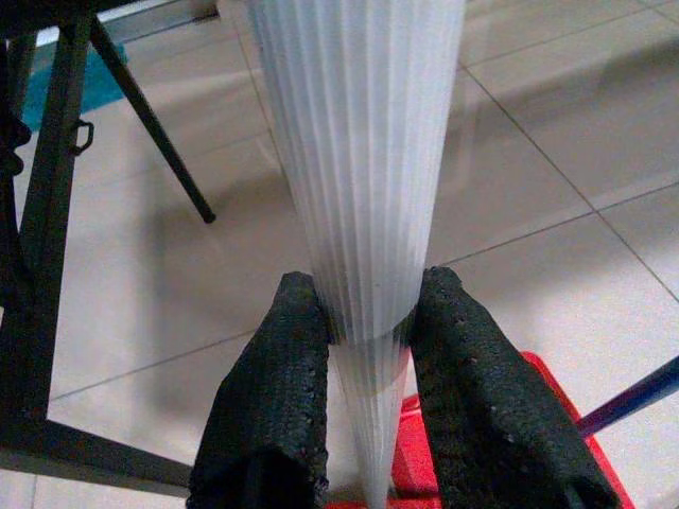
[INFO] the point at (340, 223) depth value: 2.5 inches
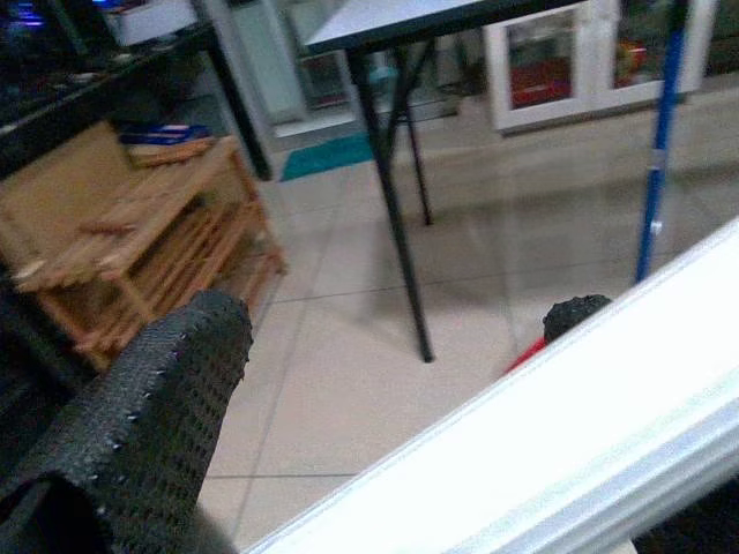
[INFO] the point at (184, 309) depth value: 3.2 inches
